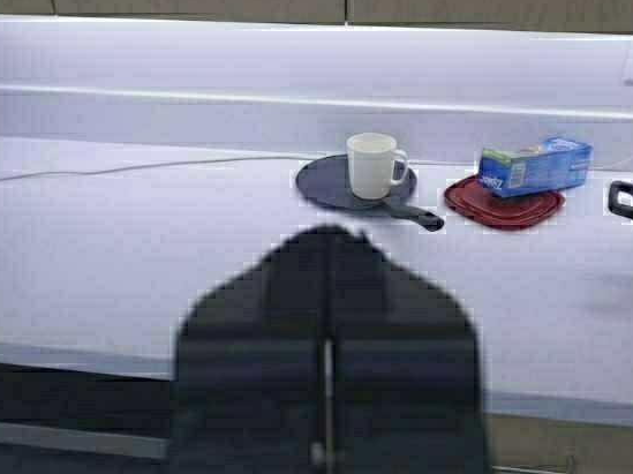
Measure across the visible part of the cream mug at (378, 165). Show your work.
Actual size ≈ 9.9 cm
Endpoints: (376, 133), (380, 197)
Size in the image = sqrt((380 - 376)^2 + (197 - 133)^2) = 64 px
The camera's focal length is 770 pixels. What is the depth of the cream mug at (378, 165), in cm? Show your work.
Depth = focal length * actual size / size in the image = 770 * 9.9 / 64 = 119.1 cm
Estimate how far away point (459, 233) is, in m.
1.065
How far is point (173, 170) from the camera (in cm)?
127.0
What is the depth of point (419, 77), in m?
1.211
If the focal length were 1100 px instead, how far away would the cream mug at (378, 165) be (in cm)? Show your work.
Depth = focal length * actual size / size in the image = 1100 * 9.9 / 64 = 170.2 cm
